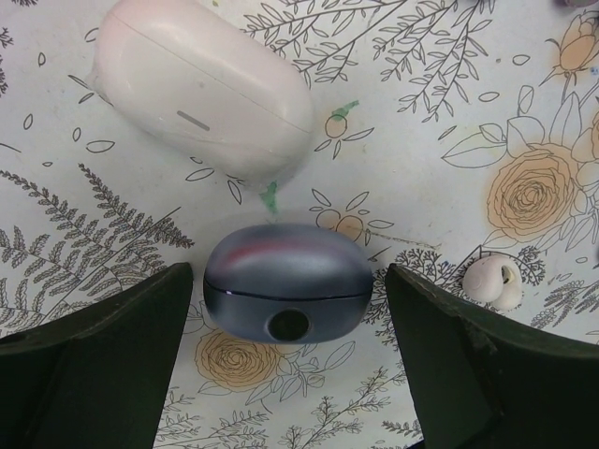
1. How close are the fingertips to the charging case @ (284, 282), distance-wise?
2.3 centimeters
